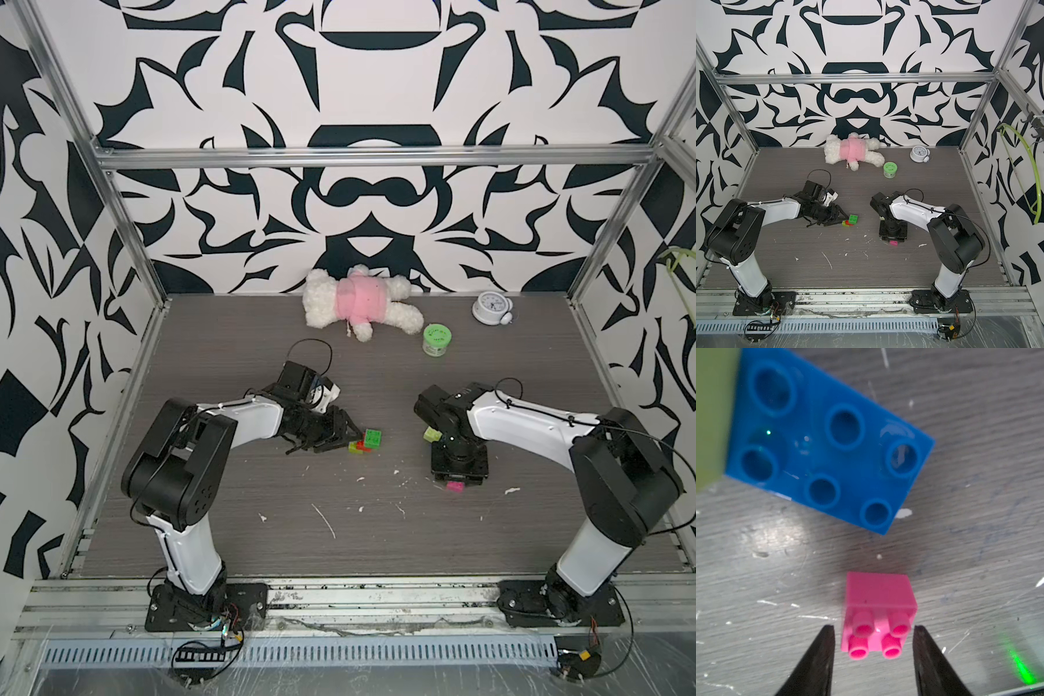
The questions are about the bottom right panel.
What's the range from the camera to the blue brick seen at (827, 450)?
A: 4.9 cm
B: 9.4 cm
A: 4.9 cm
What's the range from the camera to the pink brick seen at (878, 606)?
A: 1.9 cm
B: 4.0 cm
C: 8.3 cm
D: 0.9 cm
C: 8.3 cm
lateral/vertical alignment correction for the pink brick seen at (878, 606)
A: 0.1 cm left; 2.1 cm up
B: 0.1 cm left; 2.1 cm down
A: 0.1 cm left; 2.1 cm up
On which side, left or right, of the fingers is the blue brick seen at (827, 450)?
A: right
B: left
B: left
